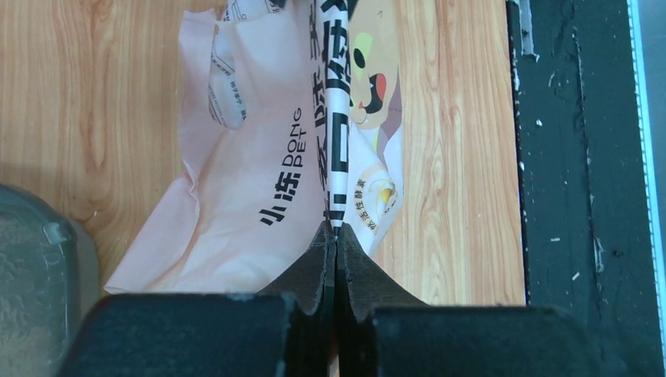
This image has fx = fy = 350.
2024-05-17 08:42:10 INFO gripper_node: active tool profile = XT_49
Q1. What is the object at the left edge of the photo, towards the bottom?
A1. It is a greyish, translucent-looking container or lid with a rounded corner.

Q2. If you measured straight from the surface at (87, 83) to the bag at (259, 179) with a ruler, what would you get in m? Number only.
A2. 0.218

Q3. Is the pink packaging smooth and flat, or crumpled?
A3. It is crumpled, with folds and raised edges.

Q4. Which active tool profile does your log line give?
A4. The active tool profile is XT_49.

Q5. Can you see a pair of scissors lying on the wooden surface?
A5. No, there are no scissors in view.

